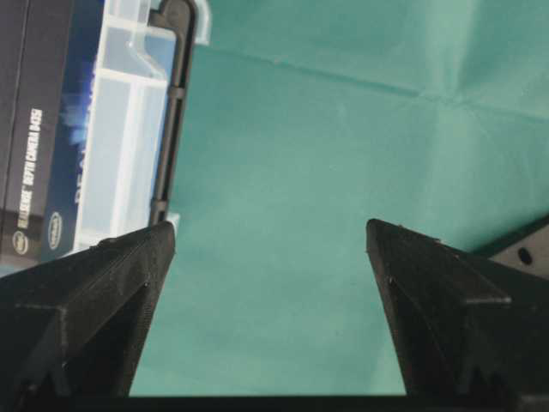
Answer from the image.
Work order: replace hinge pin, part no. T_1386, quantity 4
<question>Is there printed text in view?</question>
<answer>Yes, there is.</answer>
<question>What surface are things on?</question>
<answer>They are on a creased green sheet or cloth.</answer>
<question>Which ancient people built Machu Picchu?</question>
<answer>The Inca</answer>
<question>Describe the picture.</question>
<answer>Two dark gripper fingers reach over a creased green surface, with a RealSense depth camera box and a clear plastic container with dark edging at the left.</answer>
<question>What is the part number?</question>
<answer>T_1386</answer>
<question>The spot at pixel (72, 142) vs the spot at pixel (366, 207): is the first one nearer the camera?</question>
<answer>yes</answer>
